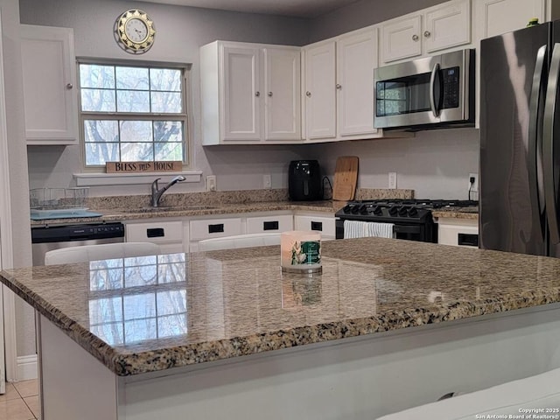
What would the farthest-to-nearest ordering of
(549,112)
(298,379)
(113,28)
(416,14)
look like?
(113,28), (416,14), (549,112), (298,379)

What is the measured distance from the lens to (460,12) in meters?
3.82

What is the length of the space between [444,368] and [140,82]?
4159mm

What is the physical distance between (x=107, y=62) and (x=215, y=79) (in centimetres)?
82

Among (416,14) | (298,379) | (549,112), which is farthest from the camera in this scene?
(416,14)

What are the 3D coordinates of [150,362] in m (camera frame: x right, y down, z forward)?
(-0.20, 0.23, 1.00)

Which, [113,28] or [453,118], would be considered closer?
[453,118]

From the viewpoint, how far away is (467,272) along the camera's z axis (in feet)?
5.64

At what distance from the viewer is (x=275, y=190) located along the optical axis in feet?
18.6

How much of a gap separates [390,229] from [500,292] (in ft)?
8.37

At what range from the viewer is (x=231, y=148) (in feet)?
17.8

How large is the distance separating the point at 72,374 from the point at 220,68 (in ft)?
12.4

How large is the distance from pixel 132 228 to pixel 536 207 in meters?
2.52

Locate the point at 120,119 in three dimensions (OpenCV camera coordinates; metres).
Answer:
(-1.23, -0.70, 5.04)

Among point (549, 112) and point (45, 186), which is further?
point (45, 186)

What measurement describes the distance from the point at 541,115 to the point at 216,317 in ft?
7.44

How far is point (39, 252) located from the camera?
3.89 meters

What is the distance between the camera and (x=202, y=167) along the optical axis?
5.30m

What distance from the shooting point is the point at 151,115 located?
203 inches

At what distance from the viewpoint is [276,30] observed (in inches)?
221

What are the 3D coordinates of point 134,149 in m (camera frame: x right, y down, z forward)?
(-1.14, -0.47, 5.09)

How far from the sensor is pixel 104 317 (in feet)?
4.07
